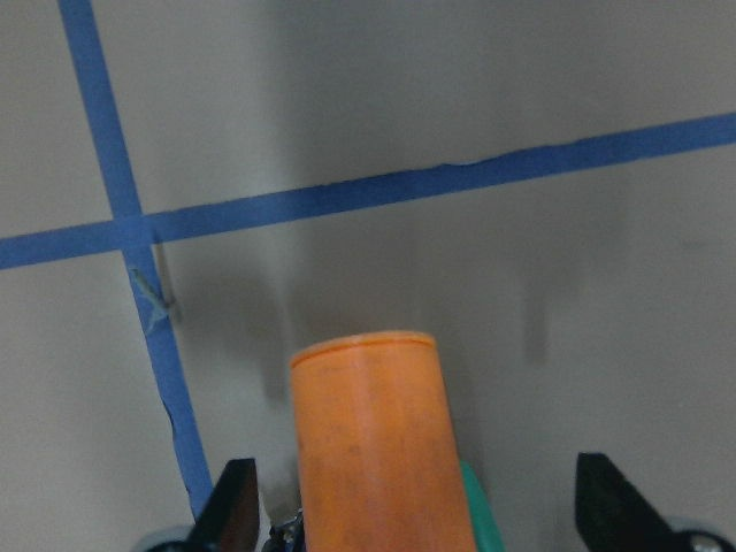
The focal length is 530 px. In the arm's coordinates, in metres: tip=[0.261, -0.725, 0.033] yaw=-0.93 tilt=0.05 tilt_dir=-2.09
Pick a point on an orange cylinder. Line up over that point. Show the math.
Orange cylinder: pixel (380, 465)
Spot straight below the gripper: (412, 469)
Error right in the image ≈ -0.010 m
Error up in the image ≈ 0.015 m
Image right, in the arm's axes = (cos(yaw), sin(yaw)) = (cos(-0.93), sin(-0.93)) = (0.598, -0.802)
Image up, in the arm's axes = (-sin(yaw), cos(yaw)) = (0.802, 0.598)
Move = error right * image right + error up * image up = -0.010 * (0.598, -0.802) + 0.015 * (0.802, 0.598) = (0.006, 0.017) m
Target = tip + move = (0.261, -0.725) + (0.006, 0.017) = (0.267, -0.708) m
Distance to move = sqrt(0.006^2 + 0.017^2) = 0.018 m
Lined up before moving (within 0.02 m)? 0.018 < 0.02, so yes
